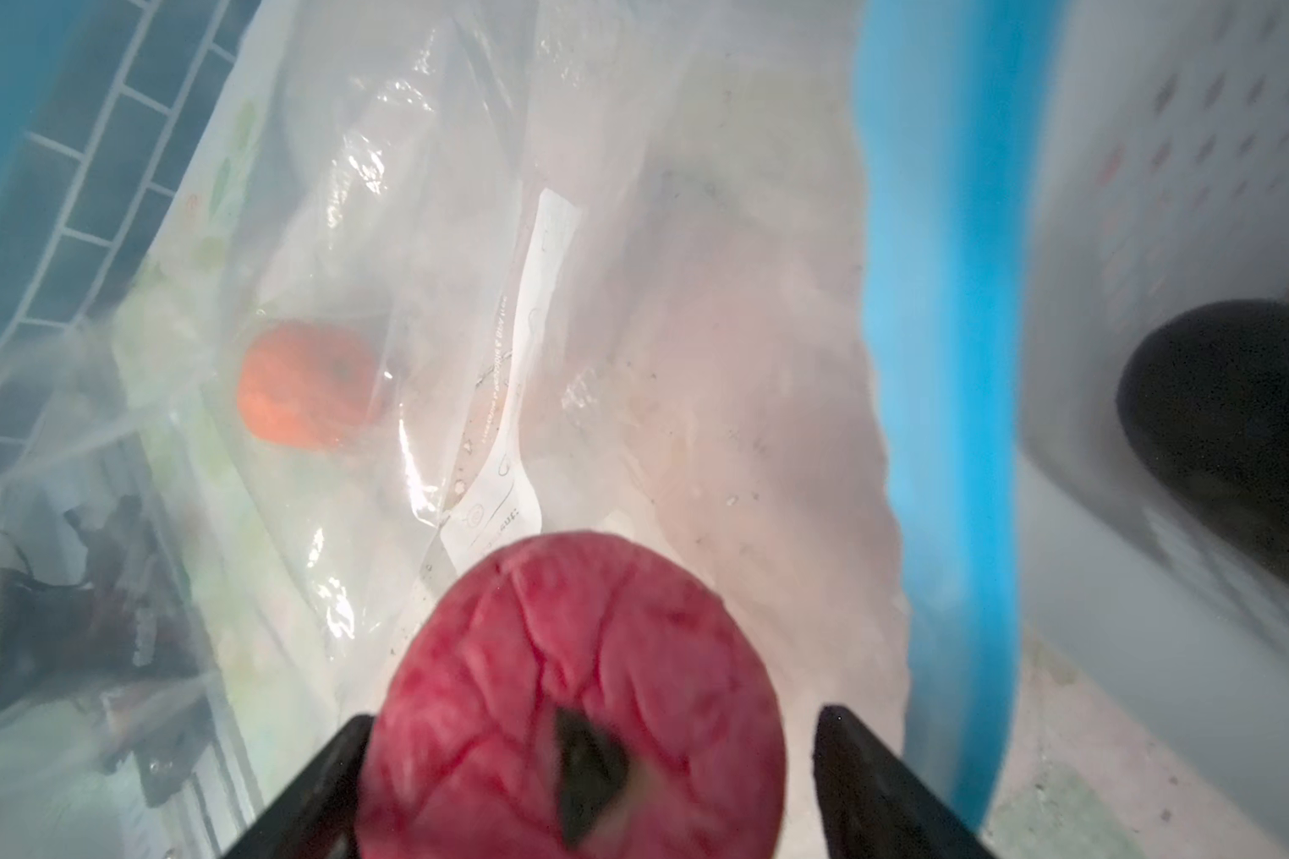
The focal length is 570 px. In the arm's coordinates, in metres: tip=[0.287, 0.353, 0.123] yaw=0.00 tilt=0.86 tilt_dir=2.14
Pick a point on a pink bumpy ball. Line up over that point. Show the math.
Pink bumpy ball: pixel (573, 719)
Where the gripper would land: (584, 740)
Error right in the image: about 0.010 m
Error up in the image: about 0.009 m
Image right, in the arm's axes = (cos(yaw), sin(yaw)) = (cos(0.00), sin(0.00)) = (1.000, 0.000)
Image up, in the arm's axes = (-sin(yaw), cos(yaw)) = (0.000, 1.000)
Move = error right * image right + error up * image up = 0.010 * (1.000, 0.000) + 0.009 * (0.000, 1.000) = (0.010, 0.009) m
Target = tip + move = (0.287, 0.353) + (0.010, 0.009) = (0.297, 0.362) m
Length of the move = sqrt(0.010^2 + 0.009^2) = 0.013 m
Already lined up (within 0.02 m)? 0.013 < 0.02, so yes
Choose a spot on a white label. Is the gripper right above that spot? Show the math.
White label: pixel (512, 393)
Where the gripper would land: (584, 740)
Error right in the image: about -0.102 m
Error up in the image: about 0.092 m
Image right, in the arm's axes = (cos(yaw), sin(yaw)) = (cos(0.00), sin(0.00)) = (1.000, 0.000)
Image up, in the arm's axes = (-sin(yaw), cos(yaw)) = (0.000, 1.000)
Move = error right * image right + error up * image up = -0.102 * (1.000, 0.000) + 0.092 * (0.000, 1.000) = (-0.102, 0.092) m
Target = tip + move = (0.287, 0.353) + (-0.102, 0.092) = (0.185, 0.445) m
Length of the move = sqrt((-0.102)^2 + 0.092^2) = 0.137 m
Lined up (within 0.02 m)? 0.137 >= 0.02, so no
